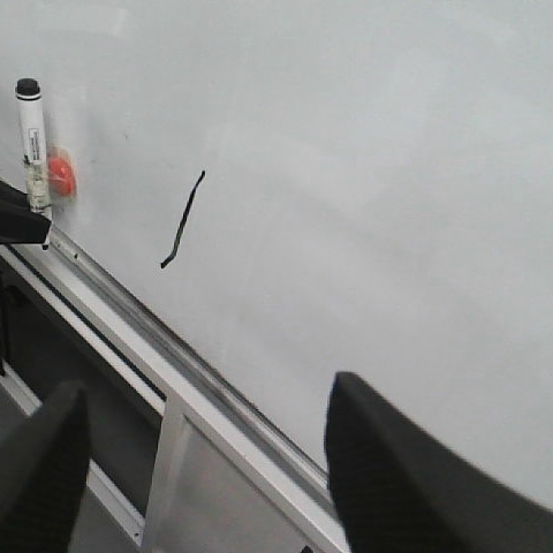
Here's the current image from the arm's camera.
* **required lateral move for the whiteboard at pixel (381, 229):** Right
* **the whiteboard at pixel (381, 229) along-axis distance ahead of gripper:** 122 millimetres
